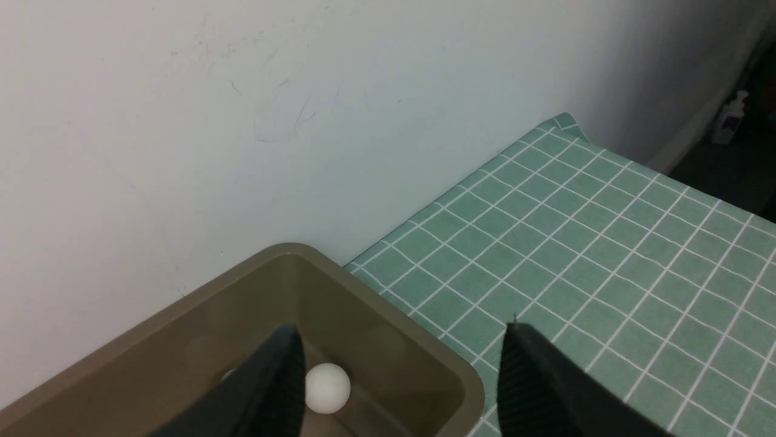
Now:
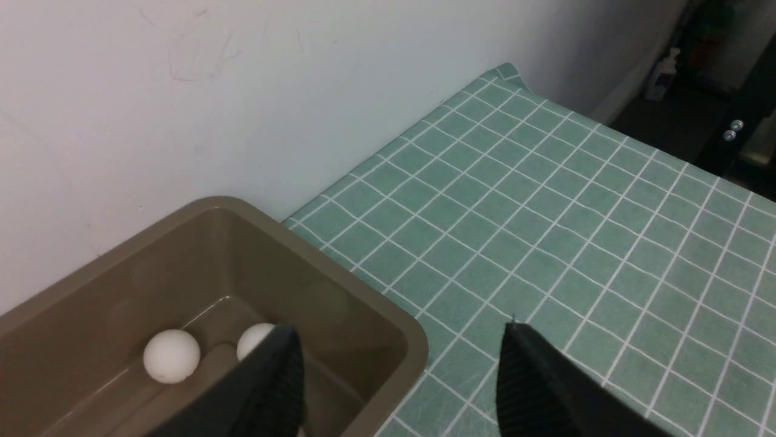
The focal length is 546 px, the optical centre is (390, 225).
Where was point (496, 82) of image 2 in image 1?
[554, 132]
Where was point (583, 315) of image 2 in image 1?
[642, 368]
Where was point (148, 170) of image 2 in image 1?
[230, 220]
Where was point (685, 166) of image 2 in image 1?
[750, 217]
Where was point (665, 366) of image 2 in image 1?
[730, 425]
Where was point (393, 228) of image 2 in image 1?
[450, 274]
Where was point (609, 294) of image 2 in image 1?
[669, 347]
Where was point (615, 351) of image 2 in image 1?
[675, 406]
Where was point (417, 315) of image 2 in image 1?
[473, 362]
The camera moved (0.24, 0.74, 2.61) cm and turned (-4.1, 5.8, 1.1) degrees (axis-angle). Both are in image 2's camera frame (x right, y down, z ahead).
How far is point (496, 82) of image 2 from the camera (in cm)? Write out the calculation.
Match in image 1: (554, 132)
Lens distortion: small
With the camera's turn undone = (554, 132) rotated by (4.1, -5.8, -1.1) degrees = (495, 91)
Disparity in y = 91 - 82 = 9 px, too small to triangulate
Depth ~ 81.8 cm
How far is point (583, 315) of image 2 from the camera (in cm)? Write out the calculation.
Match in image 1: (642, 368)
Lens distortion: small
With the camera's turn undone = (642, 368) rotated by (4.1, -5.8, -1.1) degrees = (577, 318)
Disparity in x = 577 - 583 = -6 px, too small to triangulate
Depth ~ 52.5 cm
